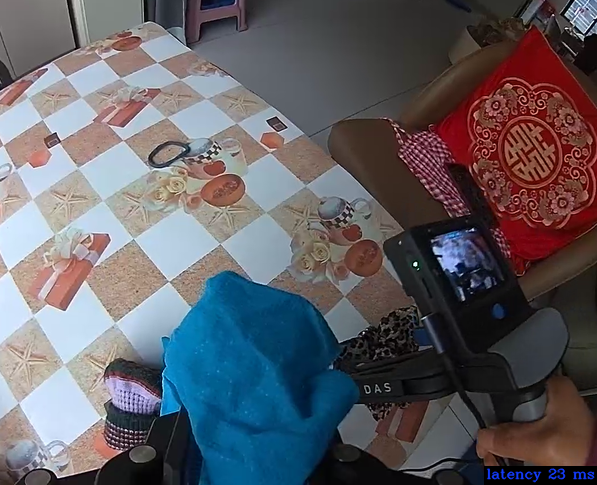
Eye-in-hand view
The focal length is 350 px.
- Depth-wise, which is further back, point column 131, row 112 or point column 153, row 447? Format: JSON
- {"result": "point column 131, row 112"}
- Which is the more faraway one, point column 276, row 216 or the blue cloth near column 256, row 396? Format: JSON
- {"result": "point column 276, row 216"}
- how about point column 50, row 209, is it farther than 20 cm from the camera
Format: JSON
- {"result": true}
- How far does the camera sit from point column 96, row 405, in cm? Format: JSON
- {"result_cm": 24.5}
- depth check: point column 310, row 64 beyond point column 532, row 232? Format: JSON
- {"result": true}
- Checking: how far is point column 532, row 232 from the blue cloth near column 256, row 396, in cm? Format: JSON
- {"result_cm": 72.7}
